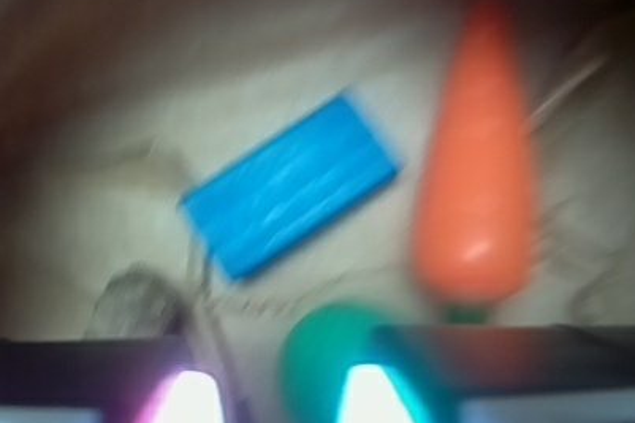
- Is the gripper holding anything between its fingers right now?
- It doesn't seem to be holding anything, as the gap between its fingertips looks open, though a green rounded object is near one of them.
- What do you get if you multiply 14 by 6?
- Multiplying 14 by 6 gives 84.
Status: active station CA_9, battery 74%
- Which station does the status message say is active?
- Station CA_9
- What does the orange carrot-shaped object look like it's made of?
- It looks like smooth, shiny plastic.
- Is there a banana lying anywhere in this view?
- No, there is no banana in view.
